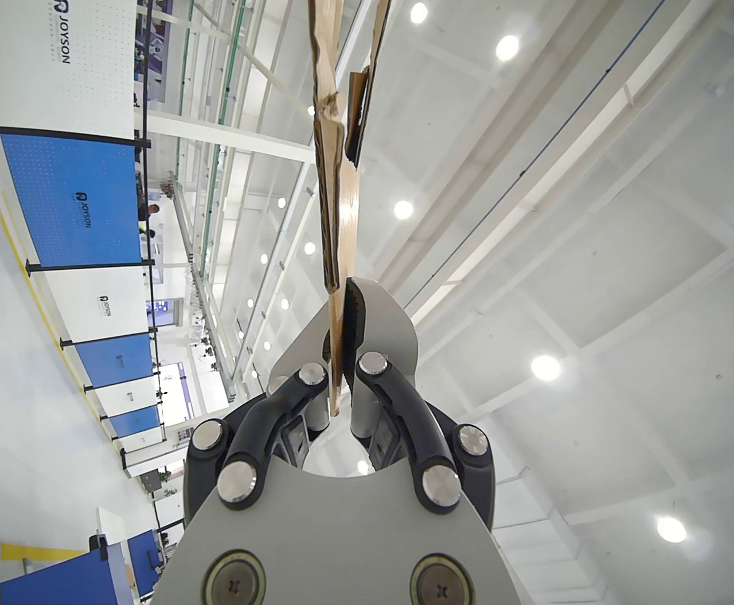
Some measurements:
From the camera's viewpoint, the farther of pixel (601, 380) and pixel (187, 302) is pixel (187, 302).
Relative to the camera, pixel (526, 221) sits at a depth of 312 centimeters.
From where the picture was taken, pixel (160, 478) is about 585 centimeters away.
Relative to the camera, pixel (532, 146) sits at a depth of 292 centimeters.
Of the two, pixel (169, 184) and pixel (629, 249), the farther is pixel (169, 184).
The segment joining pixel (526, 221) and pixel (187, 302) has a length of 699 centimeters.
